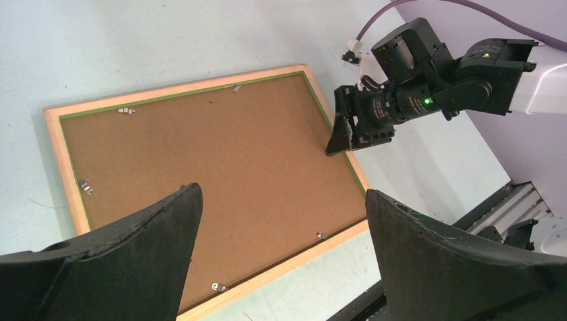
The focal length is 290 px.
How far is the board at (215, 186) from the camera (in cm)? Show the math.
Real span ≈ 34.2 cm
Opposite edges: (188, 83), (244, 294)
Span in the image = √((244 − 188)² + (294 − 83)²) = 218 px
Depth = focal length × real span / span in the image = 290 × 34.2 / 218 = 45.5 cm
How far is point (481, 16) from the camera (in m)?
0.67
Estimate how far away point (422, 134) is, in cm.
64.5
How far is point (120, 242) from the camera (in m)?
0.08
